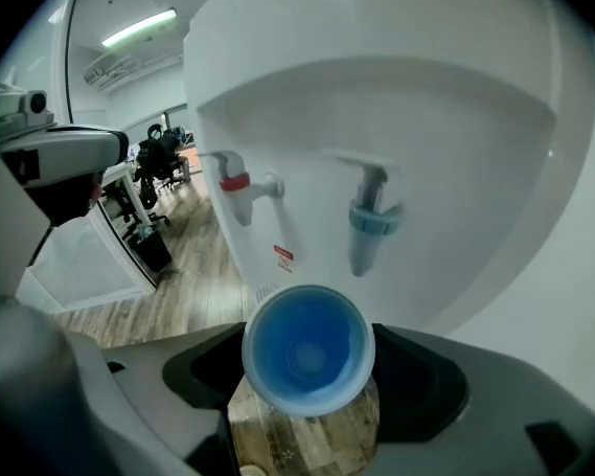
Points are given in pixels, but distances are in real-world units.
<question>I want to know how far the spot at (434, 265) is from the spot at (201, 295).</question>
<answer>Roughly 101.0cm.</answer>
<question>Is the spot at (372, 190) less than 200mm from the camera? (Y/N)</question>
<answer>Y.</answer>
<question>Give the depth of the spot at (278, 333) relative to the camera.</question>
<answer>Roughly 8.7cm.</answer>
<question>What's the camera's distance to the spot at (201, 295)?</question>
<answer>Roughly 80.1cm.</answer>
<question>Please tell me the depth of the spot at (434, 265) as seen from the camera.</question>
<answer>Roughly 9.7cm.</answer>
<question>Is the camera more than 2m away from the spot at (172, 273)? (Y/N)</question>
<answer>N.</answer>
